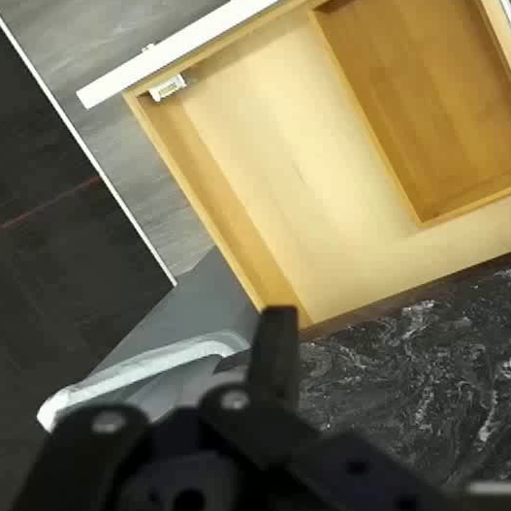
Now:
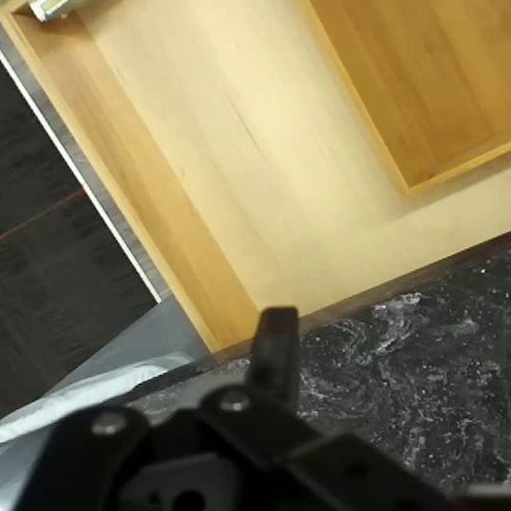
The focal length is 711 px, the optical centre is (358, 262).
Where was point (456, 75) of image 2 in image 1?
[453, 142]
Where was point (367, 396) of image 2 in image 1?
[395, 366]
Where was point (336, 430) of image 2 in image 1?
[372, 389]
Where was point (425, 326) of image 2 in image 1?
[436, 321]
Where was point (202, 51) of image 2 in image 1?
[266, 116]
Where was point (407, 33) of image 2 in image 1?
[420, 113]
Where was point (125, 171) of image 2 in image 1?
[212, 205]
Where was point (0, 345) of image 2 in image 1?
[18, 313]
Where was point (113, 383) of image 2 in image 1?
[181, 354]
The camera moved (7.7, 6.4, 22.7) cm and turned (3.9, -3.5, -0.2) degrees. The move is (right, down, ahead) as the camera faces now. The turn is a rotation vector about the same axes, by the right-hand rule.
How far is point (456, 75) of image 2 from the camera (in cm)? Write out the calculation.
Same point in image 1: (453, 142)
Lens distortion: small
With the camera's turn undone = (453, 142) rotated by (-3.9, 3.5, 0.2) degrees = (497, 191)
Parallax in y = 191 - 75 = 116 px
Pixels from centre = 191 - 262 = -71 px
Depth = (focal length · move down - pixels from centre · move ahead) / parallax = (711 · 6.4 - (-71) · 22.7) / 116 = (4550.4 - (-1611.7)) / 116 = 6162.1 / 116 = 53.1 cm
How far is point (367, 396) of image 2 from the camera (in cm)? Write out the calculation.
Same point in image 1: (395, 366)
Lens distortion: small
With the camera's turn undone = (395, 366) rotated by (-3.9, 3.5, 0.2) degrees = (439, 417)
Parallax in x = 439 - 367 = 72 px
Pixels from centre = 439 - 358 = 81 px
Depth = (focal length · move right - pixels from centre · move ahead) / parallax = (711 · 7.7 - 81 · 22.7) / 72 = (5474.7 - 1838.7) / 72 = 3636 / 72 = 50.5 cm
